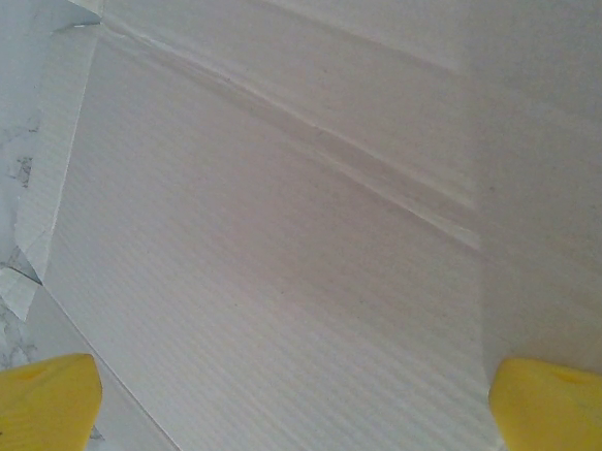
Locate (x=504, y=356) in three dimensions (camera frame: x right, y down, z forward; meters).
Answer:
(0.046, 0.030, 0.093)

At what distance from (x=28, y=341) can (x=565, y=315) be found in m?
0.251

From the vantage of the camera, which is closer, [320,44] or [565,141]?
[565,141]

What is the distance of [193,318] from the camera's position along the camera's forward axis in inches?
5.82

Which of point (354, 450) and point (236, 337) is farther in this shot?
point (236, 337)

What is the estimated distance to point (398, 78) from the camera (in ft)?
0.326

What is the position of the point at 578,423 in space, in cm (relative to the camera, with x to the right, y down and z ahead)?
(4.7, 3.4, 7.0)

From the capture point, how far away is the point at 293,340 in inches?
4.90

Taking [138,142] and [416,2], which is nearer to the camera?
[416,2]

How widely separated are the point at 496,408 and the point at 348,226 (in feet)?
0.184

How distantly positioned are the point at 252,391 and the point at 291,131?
86 mm

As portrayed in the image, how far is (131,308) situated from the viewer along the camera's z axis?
0.167m

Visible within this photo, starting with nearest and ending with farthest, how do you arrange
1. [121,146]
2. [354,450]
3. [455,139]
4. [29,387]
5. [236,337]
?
[29,387] → [455,139] → [354,450] → [236,337] → [121,146]

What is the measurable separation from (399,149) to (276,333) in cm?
6.8

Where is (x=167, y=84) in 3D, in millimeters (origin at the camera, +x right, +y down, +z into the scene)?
(-47, -50, 143)

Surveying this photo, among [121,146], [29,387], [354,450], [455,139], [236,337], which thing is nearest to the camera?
[29,387]

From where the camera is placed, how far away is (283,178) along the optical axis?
120 millimetres

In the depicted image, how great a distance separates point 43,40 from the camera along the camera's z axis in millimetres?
184

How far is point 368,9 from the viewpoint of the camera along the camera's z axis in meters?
0.102

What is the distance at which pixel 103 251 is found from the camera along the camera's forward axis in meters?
0.174

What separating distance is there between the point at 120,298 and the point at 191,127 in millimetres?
82

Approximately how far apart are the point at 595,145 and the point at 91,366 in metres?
0.117

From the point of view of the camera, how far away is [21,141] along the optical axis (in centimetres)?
20.4
